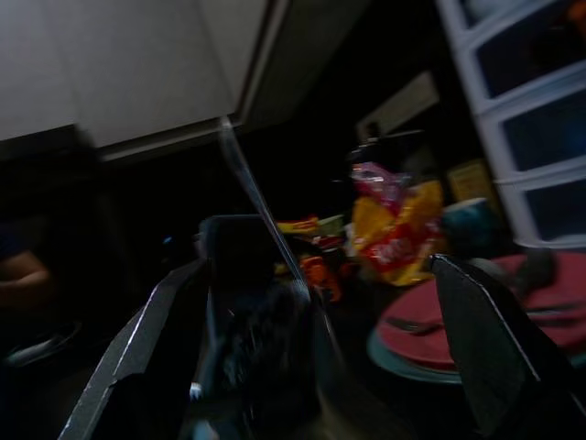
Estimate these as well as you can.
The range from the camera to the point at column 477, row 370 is 83 mm.
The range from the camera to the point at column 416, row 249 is 583 mm.
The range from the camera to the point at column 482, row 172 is 729 mm.
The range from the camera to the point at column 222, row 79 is 1432 mm.
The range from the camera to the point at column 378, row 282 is 635 mm.
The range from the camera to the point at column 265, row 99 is 1305 mm.
